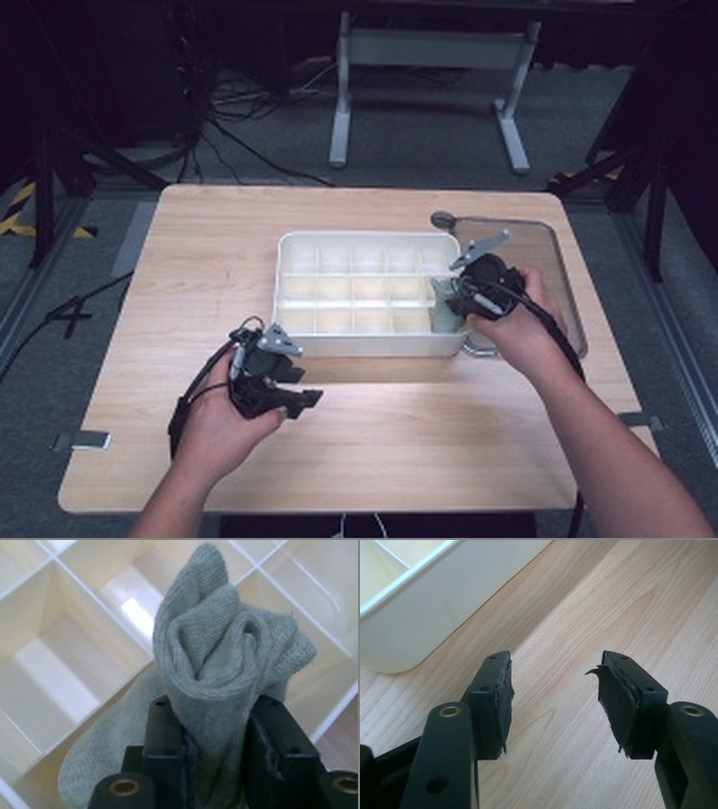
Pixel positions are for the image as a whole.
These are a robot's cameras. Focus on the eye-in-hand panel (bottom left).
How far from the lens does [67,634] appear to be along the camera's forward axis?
195 mm

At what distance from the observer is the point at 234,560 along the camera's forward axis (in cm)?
17.8

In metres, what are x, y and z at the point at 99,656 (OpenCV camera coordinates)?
(-0.040, -0.009, 0.194)

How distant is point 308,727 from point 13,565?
6.53 inches

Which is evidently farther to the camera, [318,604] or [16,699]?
[318,604]

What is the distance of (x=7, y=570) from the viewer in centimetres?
19.9

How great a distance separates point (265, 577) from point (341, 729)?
9.6cm

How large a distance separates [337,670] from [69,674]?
0.13 m

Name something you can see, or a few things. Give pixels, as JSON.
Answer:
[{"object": "rolled grey-green sock", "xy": [222, 664]}]

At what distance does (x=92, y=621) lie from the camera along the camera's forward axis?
178 mm

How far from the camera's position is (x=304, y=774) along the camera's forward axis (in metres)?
0.07

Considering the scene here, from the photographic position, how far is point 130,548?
196mm

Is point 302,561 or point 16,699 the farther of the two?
point 302,561

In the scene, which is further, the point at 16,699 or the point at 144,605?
the point at 144,605

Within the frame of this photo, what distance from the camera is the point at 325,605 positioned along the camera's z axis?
222mm

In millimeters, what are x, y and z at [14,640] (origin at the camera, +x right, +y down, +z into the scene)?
(-76, -15, 178)

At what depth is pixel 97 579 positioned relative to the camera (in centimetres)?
19.5

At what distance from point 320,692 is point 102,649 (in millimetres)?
106
